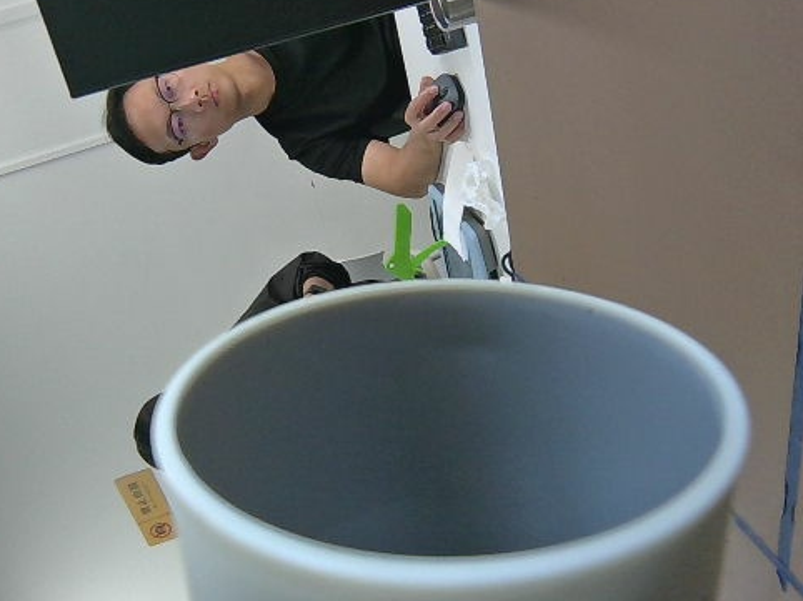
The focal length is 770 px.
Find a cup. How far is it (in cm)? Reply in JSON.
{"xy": [447, 595], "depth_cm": 8.1}
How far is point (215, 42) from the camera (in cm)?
63.7
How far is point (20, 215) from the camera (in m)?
2.552
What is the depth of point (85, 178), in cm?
255.4
